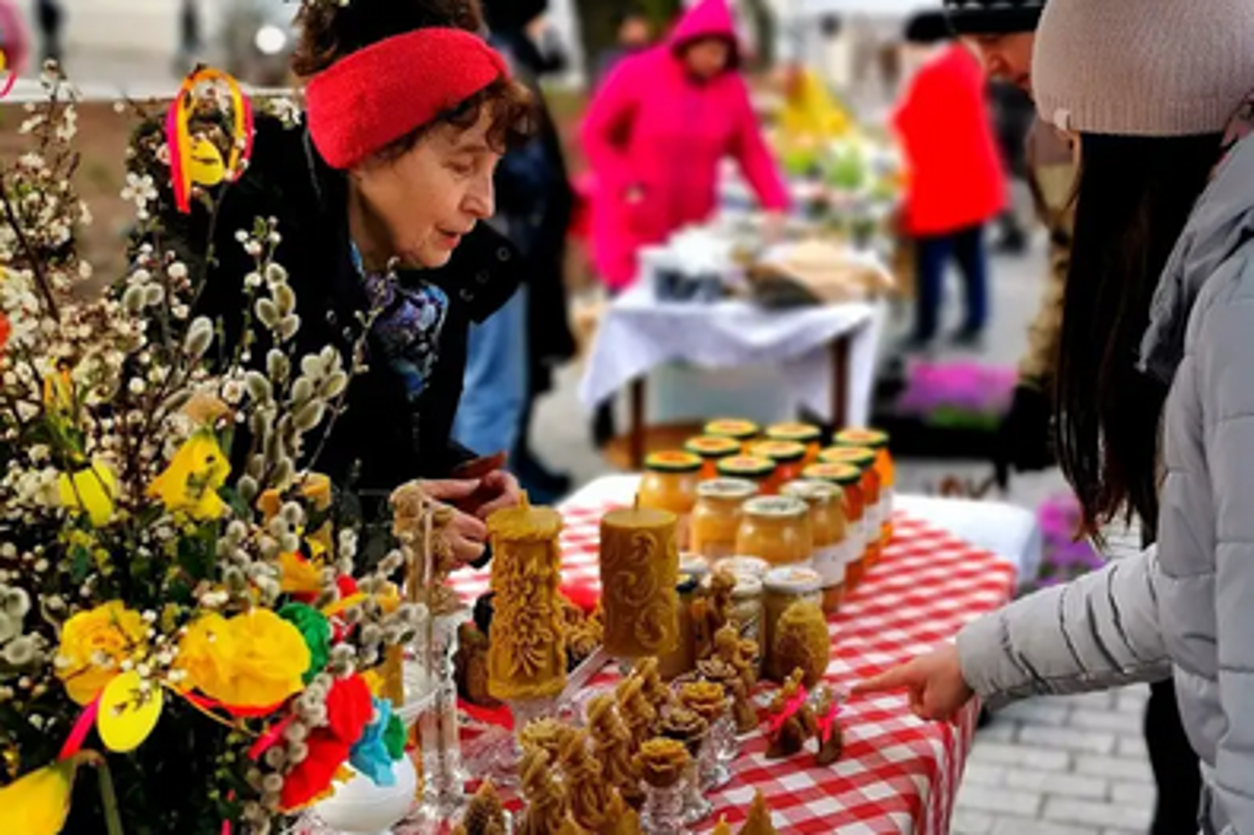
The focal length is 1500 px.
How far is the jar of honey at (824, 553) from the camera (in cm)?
230.0
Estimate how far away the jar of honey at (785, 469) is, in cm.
252.0
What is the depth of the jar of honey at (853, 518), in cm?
241.2
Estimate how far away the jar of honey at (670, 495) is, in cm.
245.3
